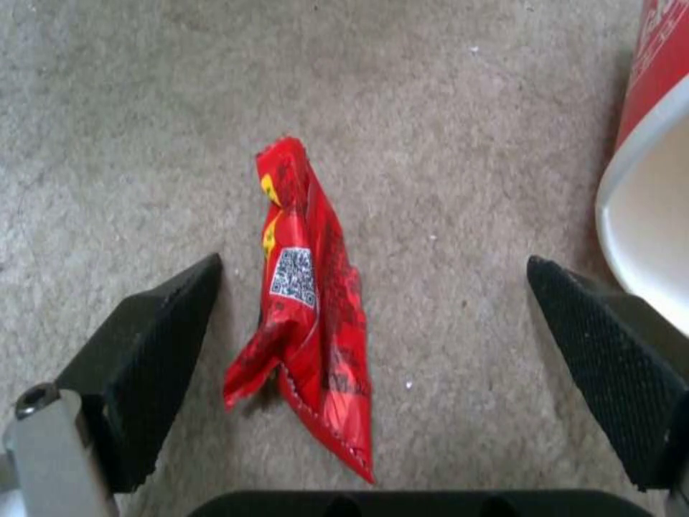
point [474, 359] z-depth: 4.6 inches.
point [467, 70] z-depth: 6.6 inches.
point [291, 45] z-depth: 6.4 inches.
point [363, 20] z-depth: 6.8 inches.
